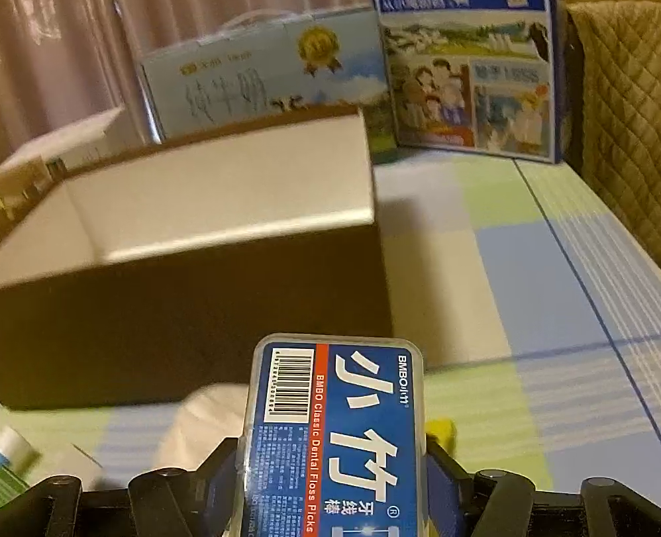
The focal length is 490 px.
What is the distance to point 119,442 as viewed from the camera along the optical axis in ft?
1.021

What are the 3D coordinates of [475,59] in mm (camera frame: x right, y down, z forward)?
(170, -253, 535)

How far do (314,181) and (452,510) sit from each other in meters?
0.437

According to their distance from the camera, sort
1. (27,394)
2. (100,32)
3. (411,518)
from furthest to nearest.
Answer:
(100,32)
(27,394)
(411,518)

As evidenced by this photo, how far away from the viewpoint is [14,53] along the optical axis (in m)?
1.319

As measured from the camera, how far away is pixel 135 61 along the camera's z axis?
1.367m

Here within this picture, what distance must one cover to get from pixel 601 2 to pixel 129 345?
27.91 inches

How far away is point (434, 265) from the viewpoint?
16.60 inches

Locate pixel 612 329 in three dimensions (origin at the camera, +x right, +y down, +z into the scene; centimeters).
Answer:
(20.6, 3.9, 31.8)

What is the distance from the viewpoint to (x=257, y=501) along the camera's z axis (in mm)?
108

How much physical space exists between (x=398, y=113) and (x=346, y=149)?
0.192 meters

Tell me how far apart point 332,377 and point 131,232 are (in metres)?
0.469

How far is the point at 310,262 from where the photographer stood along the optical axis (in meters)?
0.268

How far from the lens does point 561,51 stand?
48.1cm

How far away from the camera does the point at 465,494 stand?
0.291 ft

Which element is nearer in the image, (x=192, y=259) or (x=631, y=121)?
(x=192, y=259)

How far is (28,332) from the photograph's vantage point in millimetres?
302

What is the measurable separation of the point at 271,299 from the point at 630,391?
0.235 meters

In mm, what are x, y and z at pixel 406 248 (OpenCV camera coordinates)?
(69, -19, 451)

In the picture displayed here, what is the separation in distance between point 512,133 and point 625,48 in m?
0.247

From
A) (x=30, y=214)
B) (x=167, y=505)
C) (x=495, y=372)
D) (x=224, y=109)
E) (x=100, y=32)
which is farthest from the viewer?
(x=100, y=32)

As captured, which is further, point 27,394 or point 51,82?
point 51,82

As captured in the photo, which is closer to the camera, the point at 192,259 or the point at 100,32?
the point at 192,259
